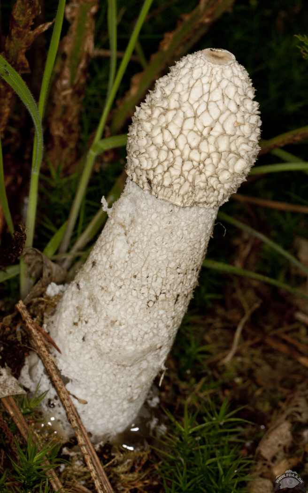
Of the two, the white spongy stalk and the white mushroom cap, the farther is the white spongy stalk.
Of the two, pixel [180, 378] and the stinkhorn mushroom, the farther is pixel [180, 378].
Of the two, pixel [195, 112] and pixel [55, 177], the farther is pixel [55, 177].
